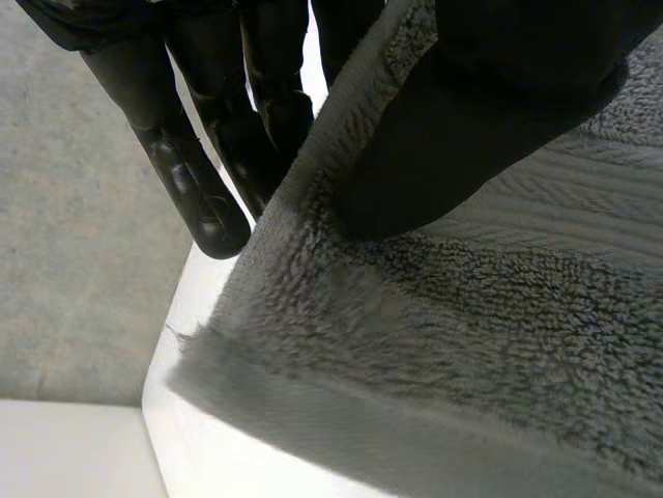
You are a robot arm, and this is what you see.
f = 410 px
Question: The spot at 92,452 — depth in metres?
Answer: 0.498

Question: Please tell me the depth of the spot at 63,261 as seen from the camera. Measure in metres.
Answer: 0.564

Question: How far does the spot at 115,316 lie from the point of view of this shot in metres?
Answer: 0.614

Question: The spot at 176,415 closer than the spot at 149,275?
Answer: yep

